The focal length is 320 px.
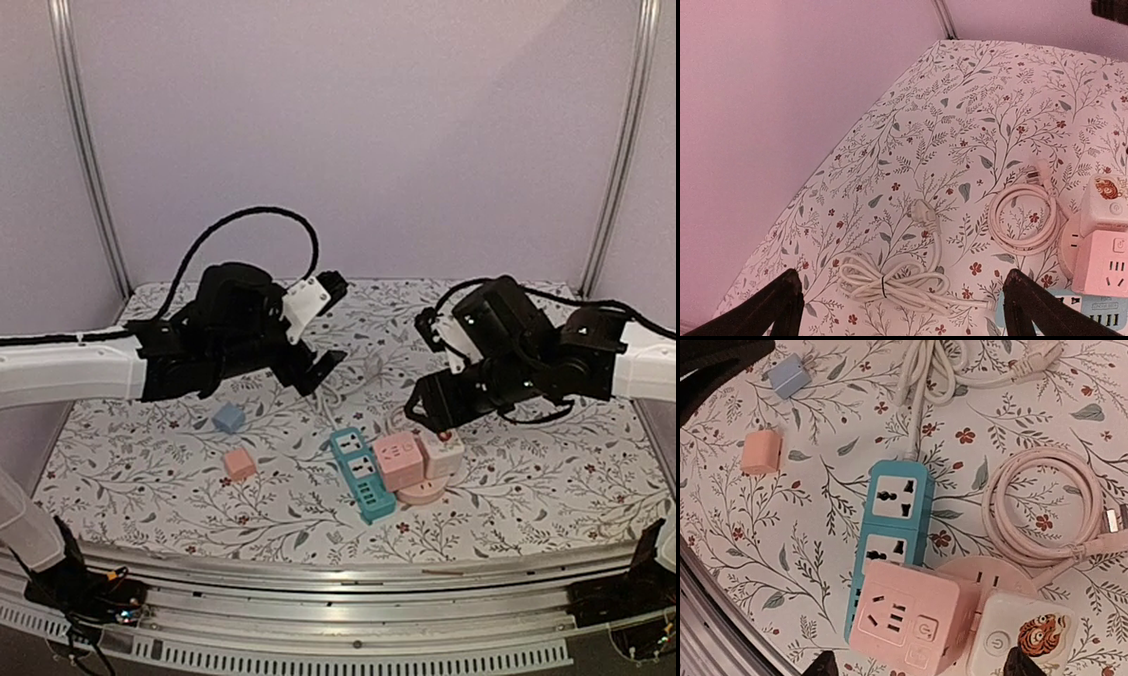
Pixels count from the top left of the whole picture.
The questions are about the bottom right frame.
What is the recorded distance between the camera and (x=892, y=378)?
1.065 feet

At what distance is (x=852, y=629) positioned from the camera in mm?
187

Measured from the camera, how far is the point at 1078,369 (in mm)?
268

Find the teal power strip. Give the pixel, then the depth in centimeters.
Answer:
[895, 528], 25.6 centimeters

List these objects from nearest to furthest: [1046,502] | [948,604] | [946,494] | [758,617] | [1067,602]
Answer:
1. [948,604]
2. [1067,602]
3. [1046,502]
4. [946,494]
5. [758,617]

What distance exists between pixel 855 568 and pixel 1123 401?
11.47 inches

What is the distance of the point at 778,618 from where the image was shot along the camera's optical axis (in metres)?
0.30

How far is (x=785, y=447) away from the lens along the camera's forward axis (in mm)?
345

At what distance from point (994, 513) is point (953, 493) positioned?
0.132 feet

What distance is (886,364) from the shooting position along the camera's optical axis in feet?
1.09

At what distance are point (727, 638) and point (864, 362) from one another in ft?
1.17

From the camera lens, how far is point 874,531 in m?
0.26

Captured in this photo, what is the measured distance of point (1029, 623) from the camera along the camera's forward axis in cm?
16.2

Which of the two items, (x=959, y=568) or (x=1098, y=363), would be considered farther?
(x=1098, y=363)

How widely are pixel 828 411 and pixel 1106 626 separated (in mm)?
344

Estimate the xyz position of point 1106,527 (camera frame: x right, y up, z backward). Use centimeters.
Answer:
(16.8, -1.7, -23.3)

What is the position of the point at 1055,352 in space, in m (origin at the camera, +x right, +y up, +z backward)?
(0.137, 0.142, -0.249)

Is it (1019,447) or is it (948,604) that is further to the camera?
(1019,447)
